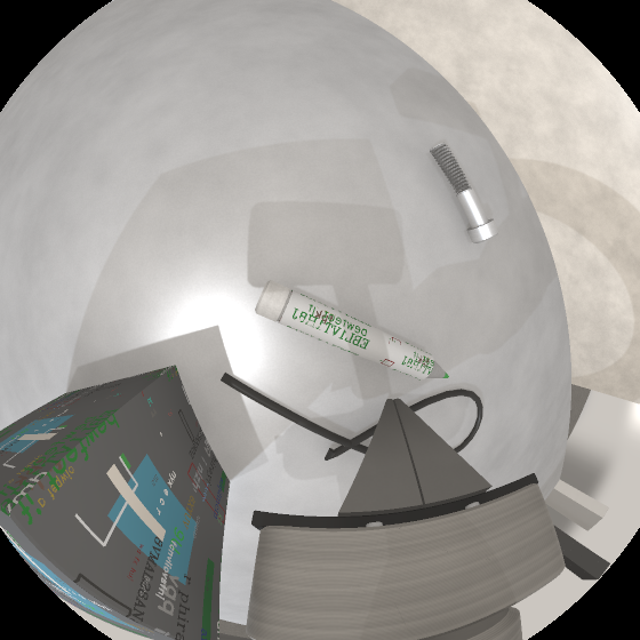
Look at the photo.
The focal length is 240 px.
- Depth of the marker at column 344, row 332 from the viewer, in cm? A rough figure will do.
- 9 cm from the camera.
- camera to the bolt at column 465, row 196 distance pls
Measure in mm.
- The camera is 100 mm from the bolt at column 465, row 196.
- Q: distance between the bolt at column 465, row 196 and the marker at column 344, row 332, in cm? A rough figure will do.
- ~10 cm
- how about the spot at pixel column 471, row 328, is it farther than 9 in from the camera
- No.
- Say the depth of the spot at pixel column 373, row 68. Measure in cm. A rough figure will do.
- Somewhere near 9 cm.
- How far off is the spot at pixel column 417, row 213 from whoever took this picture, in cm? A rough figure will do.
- Estimated at 11 cm.
